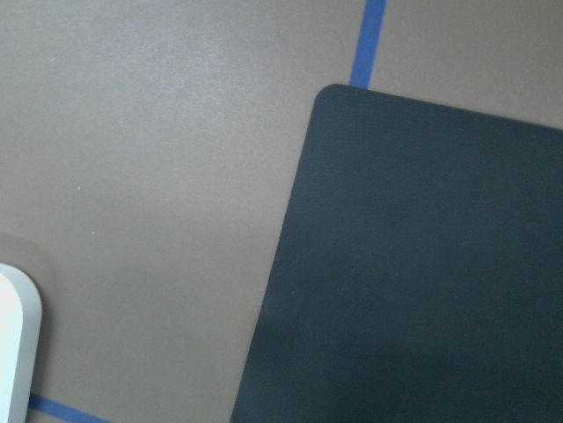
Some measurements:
1. So how far away from us is pixel 94,198 in this picture?
Roughly 0.232 metres.
2. camera to pixel 347,397 distance pls
0.206 metres or so.
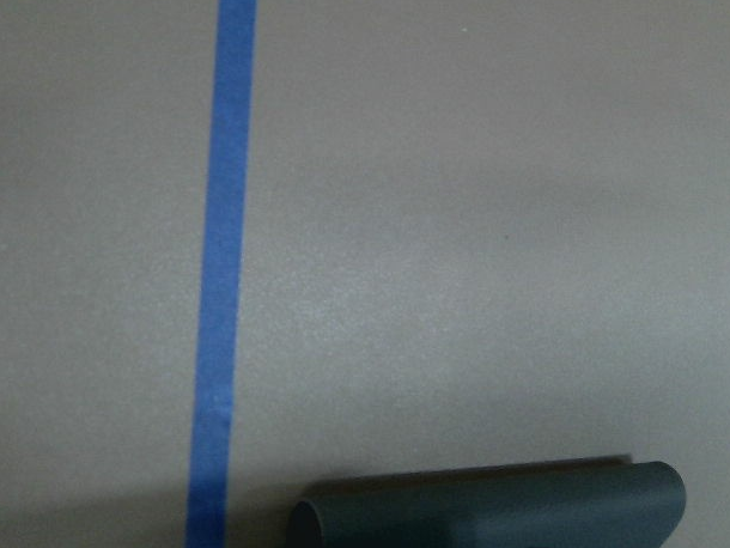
3. So how far away from us is pixel 37,16 in this picture?
Roughly 0.124 metres.
4. camera to pixel 564,463 distance pls
0.221 metres or so.
